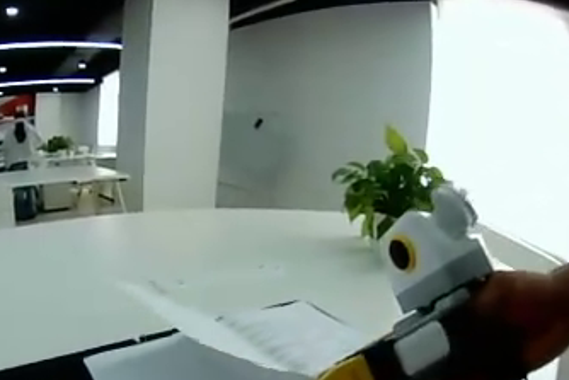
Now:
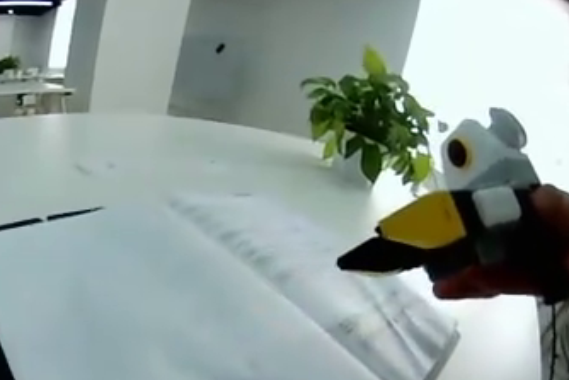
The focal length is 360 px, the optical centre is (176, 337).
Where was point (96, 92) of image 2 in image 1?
[148, 176]
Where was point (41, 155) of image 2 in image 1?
[119, 270]
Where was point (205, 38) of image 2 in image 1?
[243, 114]
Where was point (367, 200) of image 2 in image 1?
hidden
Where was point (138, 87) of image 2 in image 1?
[187, 168]
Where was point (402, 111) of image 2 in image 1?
[426, 185]
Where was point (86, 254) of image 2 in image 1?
[173, 372]
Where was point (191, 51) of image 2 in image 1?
[232, 129]
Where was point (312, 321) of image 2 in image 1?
out of view
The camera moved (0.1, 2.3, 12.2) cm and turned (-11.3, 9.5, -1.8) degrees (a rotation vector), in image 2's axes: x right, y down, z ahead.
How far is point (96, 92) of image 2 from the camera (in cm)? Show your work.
Match in image 1: (148, 176)
Lens distortion: too large to triangulate
Depth by eye: about 220.9 cm
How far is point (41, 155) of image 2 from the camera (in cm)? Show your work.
Match in image 1: (119, 270)
Lens distortion: too large to triangulate
Depth by eye: about 47.1 cm
